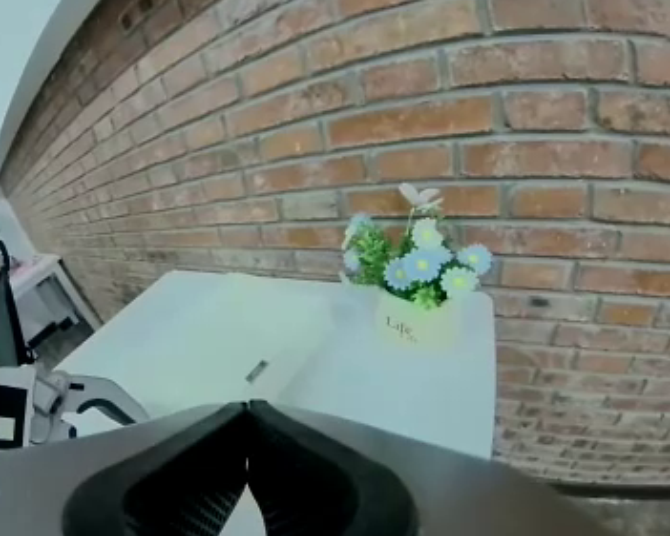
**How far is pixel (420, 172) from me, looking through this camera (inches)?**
It's roughly 16.7 in from the lens.

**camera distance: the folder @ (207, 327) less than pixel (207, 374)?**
no

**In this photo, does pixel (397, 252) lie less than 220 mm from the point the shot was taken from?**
no

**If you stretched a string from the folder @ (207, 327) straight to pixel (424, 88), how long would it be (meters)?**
Just about 0.546 m.

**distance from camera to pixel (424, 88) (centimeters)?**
It's about 35.7 cm away.

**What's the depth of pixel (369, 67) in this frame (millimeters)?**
360 mm, roughly.

